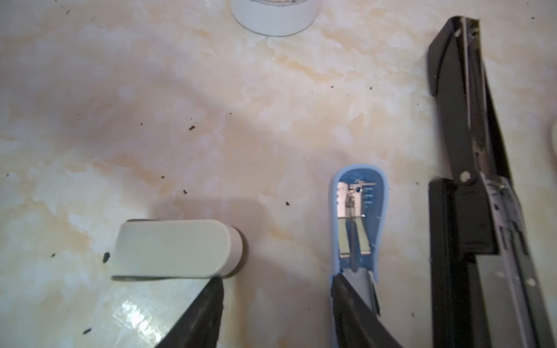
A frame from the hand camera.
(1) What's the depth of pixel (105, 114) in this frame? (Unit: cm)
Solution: 14.8 centimeters
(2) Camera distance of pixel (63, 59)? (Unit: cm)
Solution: 16.4 centimeters
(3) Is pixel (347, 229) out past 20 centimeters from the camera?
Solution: nope
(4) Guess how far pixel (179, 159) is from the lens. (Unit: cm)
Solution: 13.9 centimeters
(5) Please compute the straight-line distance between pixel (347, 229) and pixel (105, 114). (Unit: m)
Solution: 0.188 meters
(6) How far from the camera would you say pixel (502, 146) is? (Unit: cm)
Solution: 12.2 centimeters
